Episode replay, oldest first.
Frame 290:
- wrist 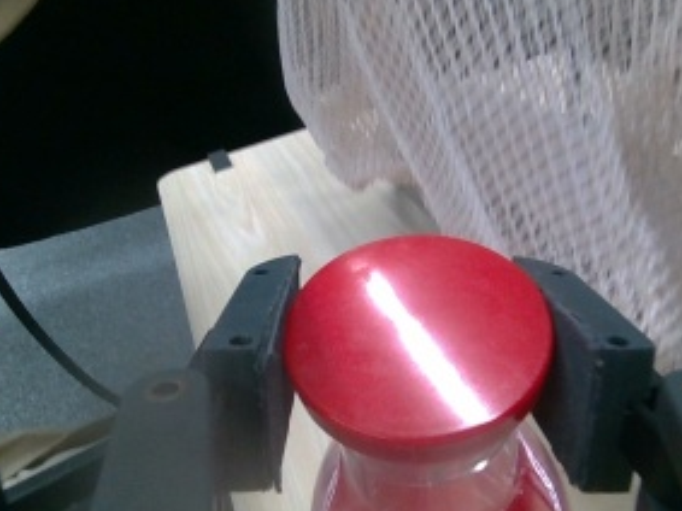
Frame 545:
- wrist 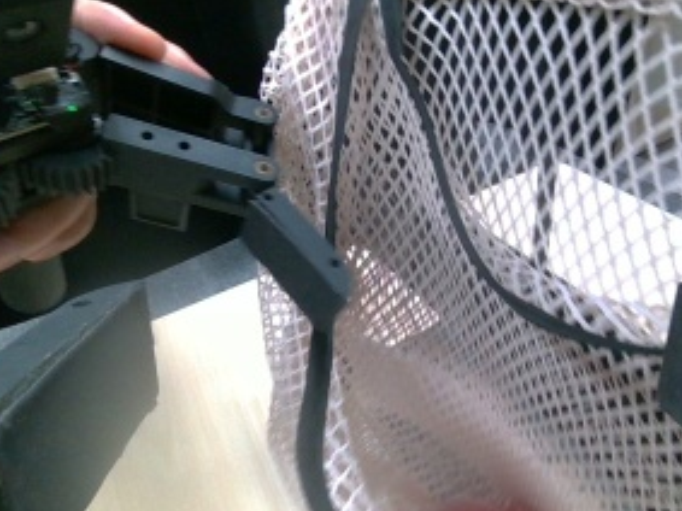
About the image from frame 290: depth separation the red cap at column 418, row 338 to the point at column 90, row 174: 1.29 m
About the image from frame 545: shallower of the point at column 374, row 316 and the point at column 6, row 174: the point at column 6, row 174
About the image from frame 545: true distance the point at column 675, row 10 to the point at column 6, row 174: 0.16 m
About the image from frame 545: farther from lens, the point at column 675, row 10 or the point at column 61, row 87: the point at column 61, row 87
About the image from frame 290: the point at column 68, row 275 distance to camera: 1.63 m
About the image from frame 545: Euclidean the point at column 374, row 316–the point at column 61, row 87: 0.13 m
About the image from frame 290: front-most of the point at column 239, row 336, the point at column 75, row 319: the point at column 239, row 336
